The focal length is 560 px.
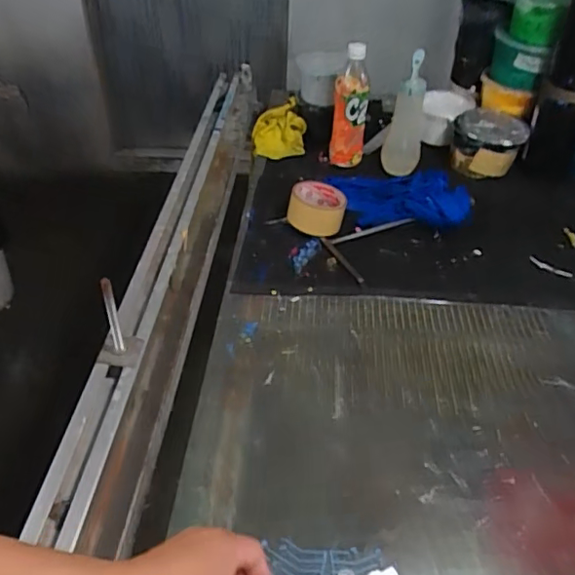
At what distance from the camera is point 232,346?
0.717 m

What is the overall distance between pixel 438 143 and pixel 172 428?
2.624 feet

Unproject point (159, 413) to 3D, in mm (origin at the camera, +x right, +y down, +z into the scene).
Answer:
(-145, 143, 633)

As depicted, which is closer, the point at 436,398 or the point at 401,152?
the point at 436,398

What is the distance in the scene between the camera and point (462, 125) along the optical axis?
1012 millimetres

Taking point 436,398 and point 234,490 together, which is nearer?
point 234,490

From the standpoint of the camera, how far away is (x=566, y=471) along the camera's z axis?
595 millimetres

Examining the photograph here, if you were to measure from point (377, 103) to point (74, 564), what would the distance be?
115.5 centimetres

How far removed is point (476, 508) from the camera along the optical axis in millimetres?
563

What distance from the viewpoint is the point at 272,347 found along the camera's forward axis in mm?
717

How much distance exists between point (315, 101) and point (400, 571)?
87.1 centimetres

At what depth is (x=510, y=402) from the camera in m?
0.657

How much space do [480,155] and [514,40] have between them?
0.196 metres

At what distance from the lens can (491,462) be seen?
0.603 meters

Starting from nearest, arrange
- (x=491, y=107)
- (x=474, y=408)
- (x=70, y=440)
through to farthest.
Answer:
(x=70, y=440)
(x=474, y=408)
(x=491, y=107)

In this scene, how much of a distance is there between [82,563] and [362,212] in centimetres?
69.7

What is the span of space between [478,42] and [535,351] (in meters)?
0.671

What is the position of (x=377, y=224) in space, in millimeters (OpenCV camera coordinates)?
(147, -103, 913)

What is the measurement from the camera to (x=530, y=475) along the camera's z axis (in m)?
0.592

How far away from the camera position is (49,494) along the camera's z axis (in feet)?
1.761

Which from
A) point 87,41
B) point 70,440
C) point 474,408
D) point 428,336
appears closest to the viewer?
point 70,440

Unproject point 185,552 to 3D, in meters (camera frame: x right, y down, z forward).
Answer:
(-0.074, 0.193, 0.409)
